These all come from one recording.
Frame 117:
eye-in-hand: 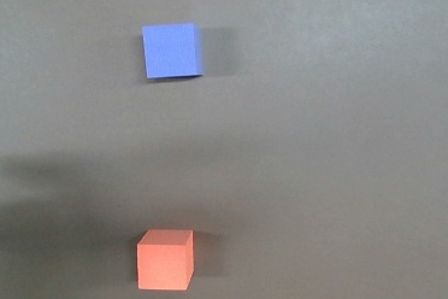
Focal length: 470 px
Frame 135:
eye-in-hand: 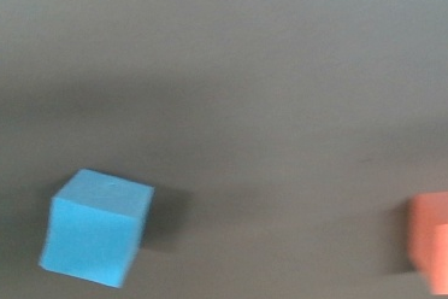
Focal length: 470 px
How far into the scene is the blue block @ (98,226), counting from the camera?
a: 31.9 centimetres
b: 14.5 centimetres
a
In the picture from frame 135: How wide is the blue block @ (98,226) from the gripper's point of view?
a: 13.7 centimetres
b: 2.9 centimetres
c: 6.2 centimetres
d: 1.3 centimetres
c
